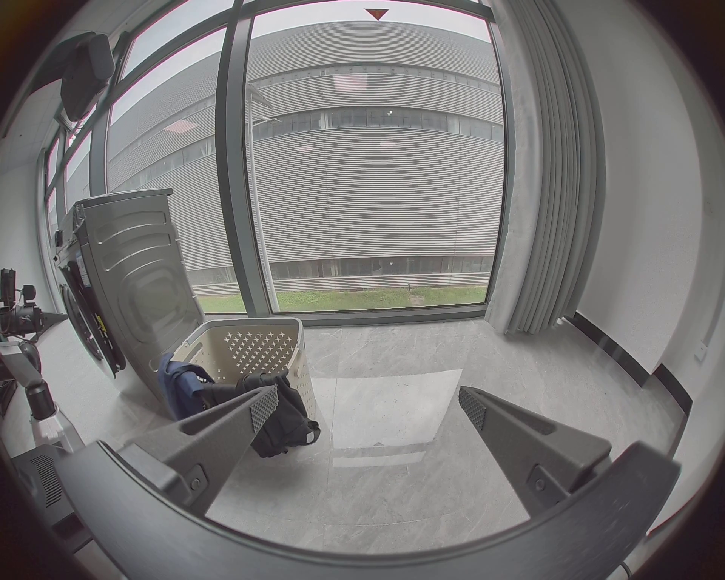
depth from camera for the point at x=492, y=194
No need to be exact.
93 cm.
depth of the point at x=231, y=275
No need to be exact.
106 cm from the camera.
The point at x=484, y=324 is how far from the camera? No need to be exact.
Around 108 cm.
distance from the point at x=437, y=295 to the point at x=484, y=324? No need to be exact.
It's about 35 cm.
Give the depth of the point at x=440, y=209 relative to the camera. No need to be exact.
Approximately 97 cm.
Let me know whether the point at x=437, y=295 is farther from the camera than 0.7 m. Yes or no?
Yes
